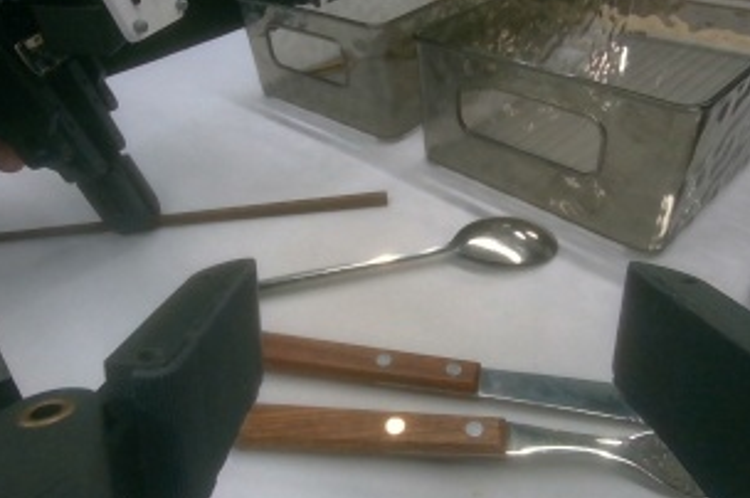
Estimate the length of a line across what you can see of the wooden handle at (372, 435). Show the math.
Real size ≈ 1.3 cm
Edges: (371, 453), (374, 413)
Size in the image = √((374 − 371)² + (453 − 413)²) = 40 px
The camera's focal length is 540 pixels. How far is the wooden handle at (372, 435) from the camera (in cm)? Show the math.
Depth = focal length × real size ÷ size in the image = 540 × 1.3 ÷ 40 = 17.6 cm
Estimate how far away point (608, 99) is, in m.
0.221
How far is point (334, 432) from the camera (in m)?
0.186
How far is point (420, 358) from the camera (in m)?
0.208
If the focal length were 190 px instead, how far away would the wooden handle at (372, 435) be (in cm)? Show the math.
Depth = focal length × real size ÷ size in the image = 190 × 1.3 ÷ 40 = 6.2 cm
